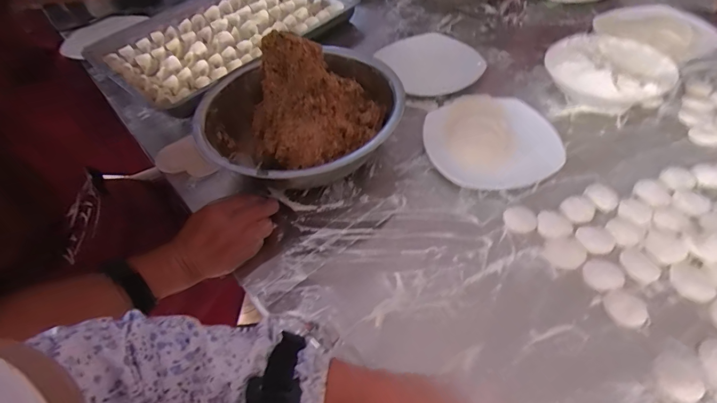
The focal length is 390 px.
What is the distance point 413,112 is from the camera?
638mm

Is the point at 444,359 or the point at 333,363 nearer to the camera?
the point at 333,363

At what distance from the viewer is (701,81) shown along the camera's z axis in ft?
2.068

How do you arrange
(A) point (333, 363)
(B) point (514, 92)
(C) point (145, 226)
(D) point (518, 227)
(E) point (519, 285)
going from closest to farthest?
(A) point (333, 363)
(E) point (519, 285)
(D) point (518, 227)
(B) point (514, 92)
(C) point (145, 226)

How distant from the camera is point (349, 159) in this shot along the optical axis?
1.523ft

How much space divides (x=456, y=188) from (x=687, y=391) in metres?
0.303

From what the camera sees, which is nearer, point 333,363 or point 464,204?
point 333,363

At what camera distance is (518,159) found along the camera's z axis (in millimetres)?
532

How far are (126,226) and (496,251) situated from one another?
0.676 m

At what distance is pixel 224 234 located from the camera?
1.534 feet

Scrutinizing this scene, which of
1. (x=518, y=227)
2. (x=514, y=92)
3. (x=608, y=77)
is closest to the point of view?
(x=518, y=227)

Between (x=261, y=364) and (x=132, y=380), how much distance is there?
7.8cm

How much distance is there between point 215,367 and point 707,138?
680mm

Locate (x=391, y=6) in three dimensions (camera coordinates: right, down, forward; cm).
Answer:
(7.9, -46.0, 91.9)

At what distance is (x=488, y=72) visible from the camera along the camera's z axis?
0.704 m

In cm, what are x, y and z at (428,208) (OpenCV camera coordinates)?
(9.1, 0.9, 50.6)

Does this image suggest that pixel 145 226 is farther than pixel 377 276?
Yes

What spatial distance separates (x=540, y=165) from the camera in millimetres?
520

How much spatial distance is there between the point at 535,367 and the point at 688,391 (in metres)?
0.128

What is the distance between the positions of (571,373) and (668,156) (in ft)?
1.166

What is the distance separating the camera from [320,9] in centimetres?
87.0

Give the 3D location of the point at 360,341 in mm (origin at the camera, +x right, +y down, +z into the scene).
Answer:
(2, 146, 405)

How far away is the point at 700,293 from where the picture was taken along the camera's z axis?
403mm
